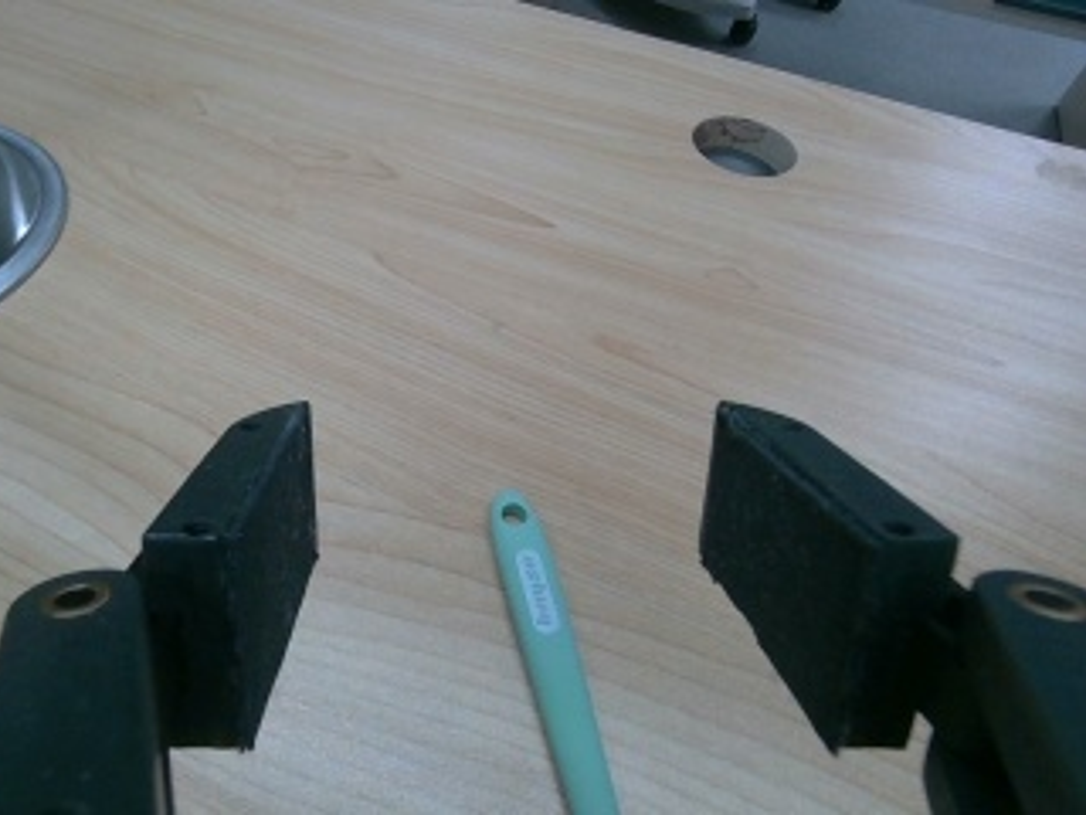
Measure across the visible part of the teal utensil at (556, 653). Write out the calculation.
Real size ≈ 1.4 cm
Edges: (525, 662), (577, 648)
Size in the image = √((577 - 525)² + (662 - 648)²) = 54 px
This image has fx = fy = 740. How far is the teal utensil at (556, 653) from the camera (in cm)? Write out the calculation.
Distance = focal length × real size / size in the image = 740 × 1.4 / 54 = 19.2 cm
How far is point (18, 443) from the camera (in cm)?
22.4
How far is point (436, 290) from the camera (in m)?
0.28
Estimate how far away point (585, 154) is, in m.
0.34
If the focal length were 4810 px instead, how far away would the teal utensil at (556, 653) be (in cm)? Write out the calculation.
Distance = focal length × real size / size in the image = 4810 × 1.4 / 54 = 124.7 cm
